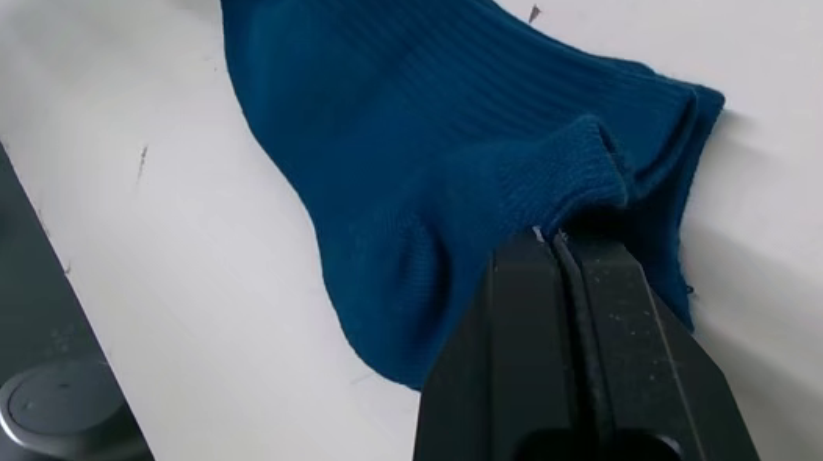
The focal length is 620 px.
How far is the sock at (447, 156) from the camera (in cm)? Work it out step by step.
Physical size ≈ 9.3 cm
Endpoints: (349, 340), (520, 22)
Size in pixels = √((520 − 349)² + (340 − 22)²) = 361 px
Distance = focal length × physical size ÷ size in pixels = 620 × 9.3 ÷ 361 = 16.0 cm
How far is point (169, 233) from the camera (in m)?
0.199
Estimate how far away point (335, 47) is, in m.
0.188
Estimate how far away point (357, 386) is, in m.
0.147
